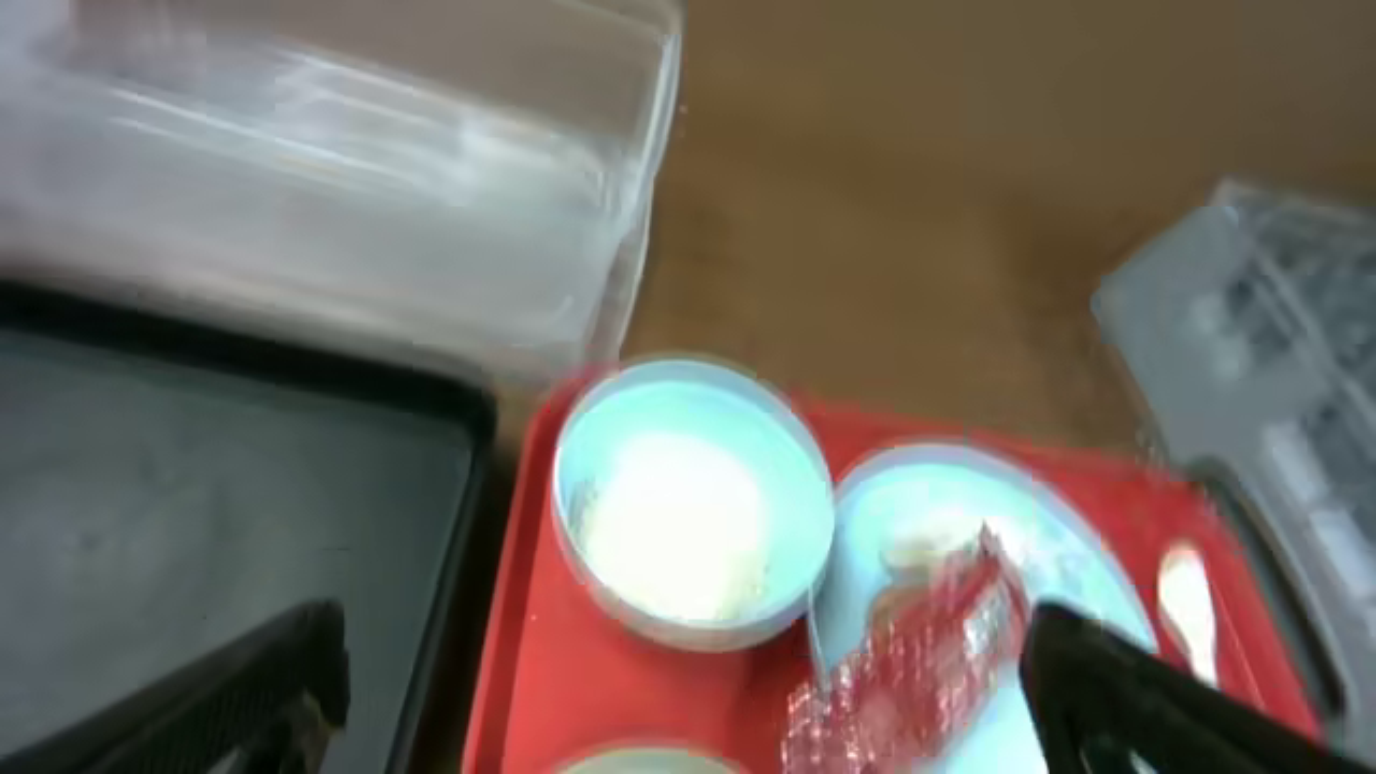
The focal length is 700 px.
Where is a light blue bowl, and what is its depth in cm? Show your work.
Location: (671, 396)
Edge pixels: (693, 362), (693, 650)
Size in the image = 650 - 362 = 288 px
Physical size ≈ 12.2 cm
Distance = focal length × physical size / size in the image = 700 × 12.2 / 288 = 29.7 cm
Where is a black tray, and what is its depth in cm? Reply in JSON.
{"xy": [241, 474], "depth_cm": 28.2}
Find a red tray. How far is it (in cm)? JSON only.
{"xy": [585, 689], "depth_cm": 27.5}
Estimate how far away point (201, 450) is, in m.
0.283
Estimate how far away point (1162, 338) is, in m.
0.464
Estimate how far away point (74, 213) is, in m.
0.322
